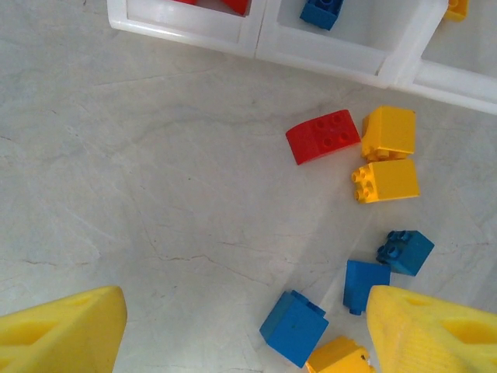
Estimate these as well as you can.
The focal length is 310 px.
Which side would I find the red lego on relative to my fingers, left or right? right
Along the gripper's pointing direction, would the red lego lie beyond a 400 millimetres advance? no
